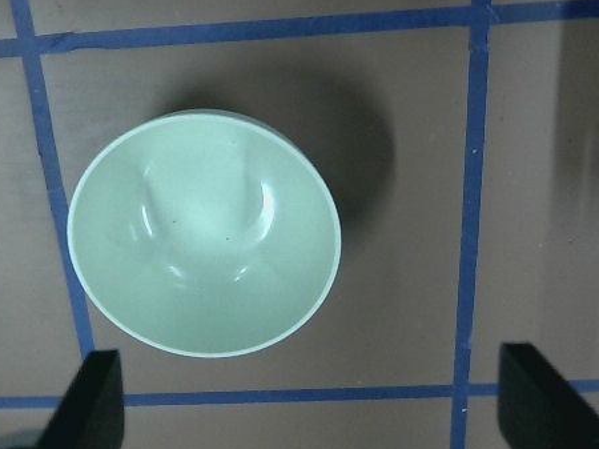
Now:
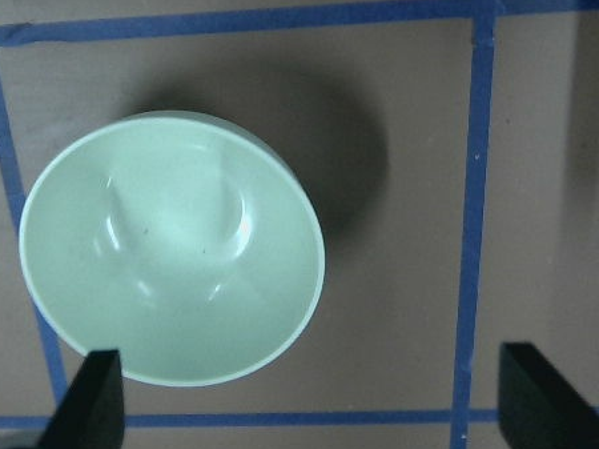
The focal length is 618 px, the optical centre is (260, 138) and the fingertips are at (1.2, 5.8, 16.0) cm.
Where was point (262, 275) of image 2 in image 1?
[282, 259]
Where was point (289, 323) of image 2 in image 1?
[306, 301]
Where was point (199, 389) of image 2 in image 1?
[223, 360]
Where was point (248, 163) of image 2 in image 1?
[270, 156]
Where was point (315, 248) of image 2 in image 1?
[332, 234]
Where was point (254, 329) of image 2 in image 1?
[274, 307]
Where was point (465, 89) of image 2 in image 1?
[463, 90]
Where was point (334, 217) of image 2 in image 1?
[347, 207]
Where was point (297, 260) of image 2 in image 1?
[314, 245]
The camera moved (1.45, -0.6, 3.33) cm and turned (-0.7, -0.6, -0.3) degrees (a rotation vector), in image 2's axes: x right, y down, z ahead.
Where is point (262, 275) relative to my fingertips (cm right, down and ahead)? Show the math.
Match in image 1: (282, 259)
Lens distortion: small
With the camera's turn undone = (282, 259) rotated by (0.7, 0.6, 0.3) degrees = (288, 251)
Parallax in x = 288 − 262 = 26 px
Pixels from centre = 288 − 260 = 28 px
Depth = (focal length × move right − pixels from centre × move ahead) / parallax = (618 × 1.45 − 28 × 3.33) / 26 = (896.1 − 93.24) / 26 = 802.86 / 26 = 30.9 cm
Right of the camera = (x − centre x) × depth / focal length = (262 − 260) × 30.9 / 618 = 0.1 cm
Down from the camera = (y − centre y) × depth / focal length = (275 − 138) × 30.9 / 618 = 6.9 cm
Offset = (right, down, depth) − fingertips = (0.1, 6.9, 30.9) − (1.2, 5.8, 16.0) = (-1.1, 1.1, 14.9) cm
Between the fingers? no
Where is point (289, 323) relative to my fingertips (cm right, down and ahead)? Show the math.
Match in image 1: (306, 301)
Lens distortion: small
With the camera's turn undone = (306, 301) rotated by (0.7, 0.6, 0.3) degrees = (312, 293)
Parallax in y = 293 − 323 = -30 px
Pixels from centre = 293 − 138 = 155 px
Depth = (focal length × move down − pixels from centre × move ahead) / parallax = (618 × (-0.6) − 155 × 3.33) / (-30) = (-370.8 − 516.15) / (-30) = -886.95 / (-30) = 29.6 cm
Right of the camera = (x − centre x) × depth / focal length = (289 − 260) × 29.6 / 618 = 1.4 cm
Down from the camera = (y − centre y) × depth / focal length = (323 − 138) × 29.6 / 618 = 8.9 cm
Offset = (right, down, depth) − fingertips = (1.4, 8.9, 29.6) − (1.2, 5.8, 16.0) = (0.2, 3.1, 13.6) cm
Between the fingers? no
